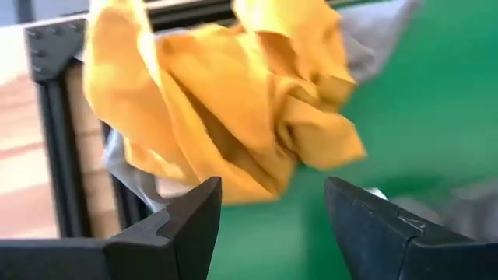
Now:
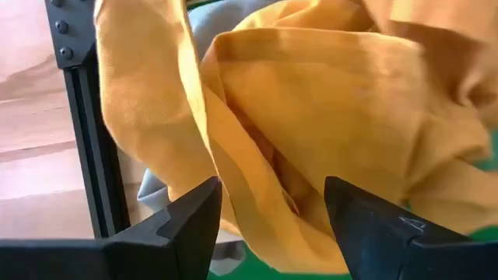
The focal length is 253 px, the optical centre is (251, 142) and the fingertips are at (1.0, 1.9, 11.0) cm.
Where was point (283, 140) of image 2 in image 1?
[204, 96]
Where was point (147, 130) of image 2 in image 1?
[118, 98]
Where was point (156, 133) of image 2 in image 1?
[123, 99]
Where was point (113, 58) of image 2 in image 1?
[98, 52]
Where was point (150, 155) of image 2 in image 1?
[117, 115]
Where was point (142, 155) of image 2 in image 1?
[113, 115]
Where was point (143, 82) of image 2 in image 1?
[116, 68]
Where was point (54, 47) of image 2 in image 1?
[31, 66]
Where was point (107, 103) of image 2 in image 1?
[92, 81]
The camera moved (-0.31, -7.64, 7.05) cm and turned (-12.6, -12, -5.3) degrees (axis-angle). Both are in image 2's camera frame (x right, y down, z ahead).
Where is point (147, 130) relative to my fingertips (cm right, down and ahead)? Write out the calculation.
Same point in image 1: (118, 98)
Lens distortion: small
Corrected for the turn = (118, 98) rotated by (12.6, 12, 5.3) degrees = (180, 34)
Parallax in y = 34 - 130 = -96 px
Pixels from centre = 34 - 142 = -108 px
Depth = (focal length · move down - pixels from centre · move ahead) / parallax = (253 · (-7.64) - (-108) · 7.05) / (-96) = (-1932.92 - (-761.4)) / (-96) = -1171.52 / (-96) = 12.2 cm
Right of the camera = (x - centre x) · depth / focal length = (147 - 251) · 12.2 / 253 = -5.0 cm
Down from the camera = (y - centre y) · depth / focal length = (130 - 142) · 12.2 / 253 = -0.6 cm
Offset = (right, down, depth) - fingertips = (-5.0, -0.6, 12.2) - (1.0, 1.9, 11.0) = (-6.0, -2.5, 1.2) cm
Is that point where the fingertips would close? no
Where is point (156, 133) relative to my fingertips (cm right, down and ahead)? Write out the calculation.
Same point in image 1: (123, 99)
Lens distortion: small
Corrected for the turn = (123, 99) rotated by (12.6, 12, 5.3) degrees = (185, 35)
Parallax in y = 35 - 133 = -98 px
Pixels from centre = 35 - 142 = -107 px
Depth = (focal length · move down - pixels from centre · move ahead) / parallax = (253 · (-7.64) - (-107) · 7.05) / (-98) = (-1932.92 - (-754.35)) / (-98) = -1178.57 / (-98) = 12.0 cm
Right of the camera = (x - centre x) · depth / focal length = (156 - 251) · 12.0 / 253 = -4.5 cm
Down from the camera = (y - centre y) · depth / focal length = (133 - 142) · 12.0 / 253 = -0.4 cm
Offset = (right, down, depth) - fingertips = (-4.5, -0.4, 12.0) - (1.0, 1.9, 11.0) = (-5.5, -2.3, 1.0) cm
Is that point where the fingertips would close? no
